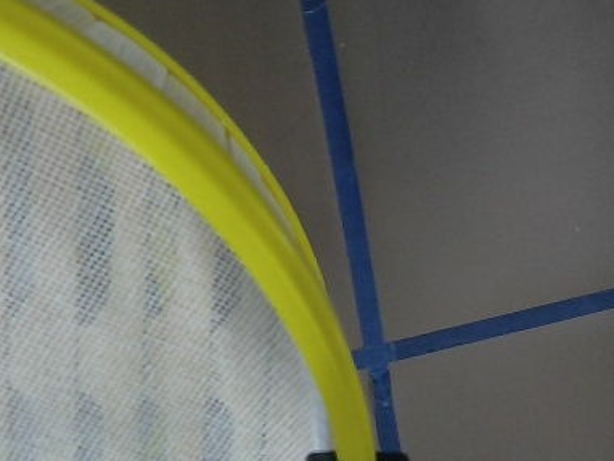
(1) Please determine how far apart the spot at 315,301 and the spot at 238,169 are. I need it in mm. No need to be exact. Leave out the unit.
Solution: 28
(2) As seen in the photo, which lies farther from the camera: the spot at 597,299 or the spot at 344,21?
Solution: spot at 597,299
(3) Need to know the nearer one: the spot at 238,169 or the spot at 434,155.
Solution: spot at 238,169
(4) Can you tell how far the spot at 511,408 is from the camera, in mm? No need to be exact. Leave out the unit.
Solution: 356
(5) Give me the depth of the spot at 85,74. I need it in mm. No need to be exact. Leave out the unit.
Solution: 117
